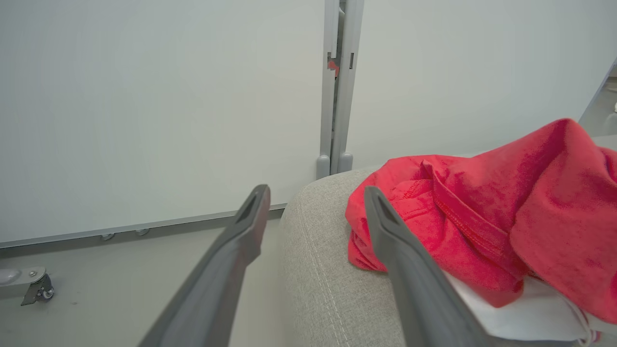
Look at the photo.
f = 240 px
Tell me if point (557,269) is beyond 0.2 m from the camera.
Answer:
No.
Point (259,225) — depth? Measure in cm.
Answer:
Around 9.2 cm.
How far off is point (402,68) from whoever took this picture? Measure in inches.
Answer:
Around 22.9 in.
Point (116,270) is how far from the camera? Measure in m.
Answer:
Around 0.617 m.
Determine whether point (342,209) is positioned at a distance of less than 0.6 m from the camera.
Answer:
Yes.
